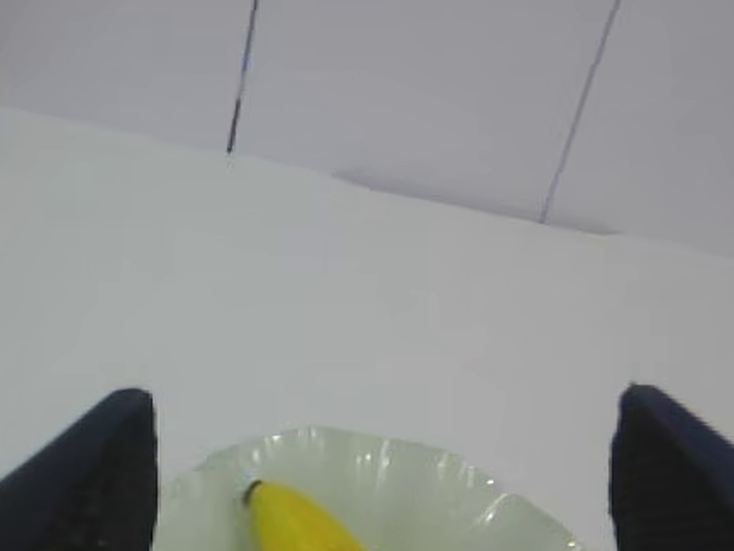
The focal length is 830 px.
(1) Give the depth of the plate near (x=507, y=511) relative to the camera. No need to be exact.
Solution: 17 inches
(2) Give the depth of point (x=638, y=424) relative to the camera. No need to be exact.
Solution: 4 inches
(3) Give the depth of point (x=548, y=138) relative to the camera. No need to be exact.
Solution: 41 inches
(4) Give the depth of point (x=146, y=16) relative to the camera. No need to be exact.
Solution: 35 inches
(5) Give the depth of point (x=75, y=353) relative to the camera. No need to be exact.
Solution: 21 inches
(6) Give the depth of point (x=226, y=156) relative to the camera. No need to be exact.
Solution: 38 inches
